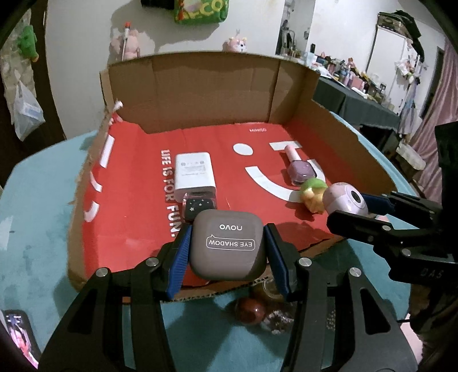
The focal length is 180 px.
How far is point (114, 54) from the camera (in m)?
0.720
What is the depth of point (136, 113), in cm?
24.3
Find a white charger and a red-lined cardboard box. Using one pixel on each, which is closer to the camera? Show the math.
White charger: at (195, 172), depth ≈ 19.3 cm
Red-lined cardboard box: at (120, 217), depth ≈ 15.2 cm
Comparison: 15.2 < 19.3
Closer: red-lined cardboard box
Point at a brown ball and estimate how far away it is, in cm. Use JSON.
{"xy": [250, 310], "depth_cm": 11.0}
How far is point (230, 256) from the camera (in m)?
0.097
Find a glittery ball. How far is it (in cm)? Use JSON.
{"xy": [276, 320], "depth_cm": 10.3}
